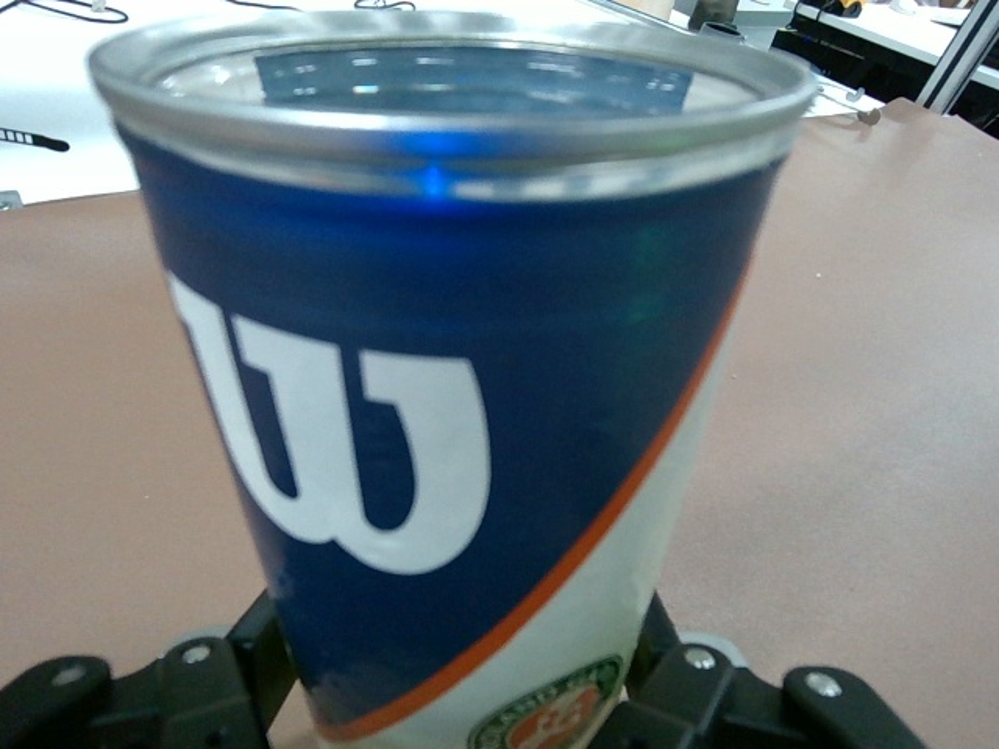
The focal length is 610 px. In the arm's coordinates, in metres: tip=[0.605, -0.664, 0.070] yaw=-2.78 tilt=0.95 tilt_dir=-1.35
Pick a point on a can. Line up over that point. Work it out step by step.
Can: at (456, 234)
Spot straight below the gripper: (439, 711)
Gap right in the image ≈ -0.017 m, ignoring height (the point only appears right of the landing spot because of the viewpoint)
Gap up in the image ≈ -0.021 m, ignoring height (the point only appears above the landing spot because of the viewpoint)
Image right, in the arm's axes = (cos(yaw), sin(yaw)) = (cos(-2.78), sin(-2.78)) = (-0.935, -0.354)
Image up, in the arm's axes = (-sin(yaw), cos(yaw)) = (0.354, -0.935)
Move = gap right * image right + gap up * image up = -0.017 * (-0.935, -0.354) + (-0.021) * (0.354, -0.935) = (0.008, 0.026) m
New position = tip + move = (0.605, -0.664) + (0.008, 0.026) = (0.613, -0.638) m
Length of the move = sqrt(0.008^2 + 0.026^2) = 0.027 m
Already lined up (within 0.02 m)? 0.027 >= 0.02, so no
